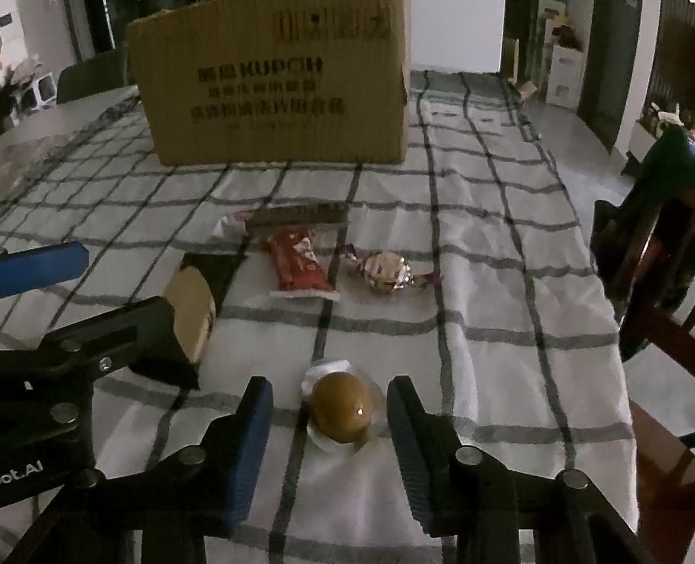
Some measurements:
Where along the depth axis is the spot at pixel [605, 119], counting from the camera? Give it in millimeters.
2172 millimeters from the camera.
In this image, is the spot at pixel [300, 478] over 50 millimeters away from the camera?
Yes
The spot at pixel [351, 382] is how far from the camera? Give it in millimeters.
143 millimeters, roughly.
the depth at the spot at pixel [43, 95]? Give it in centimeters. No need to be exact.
It's 143 centimeters away.
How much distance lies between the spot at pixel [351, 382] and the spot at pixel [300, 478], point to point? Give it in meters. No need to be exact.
I'd say 0.04 meters.
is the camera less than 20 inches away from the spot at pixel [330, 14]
Yes
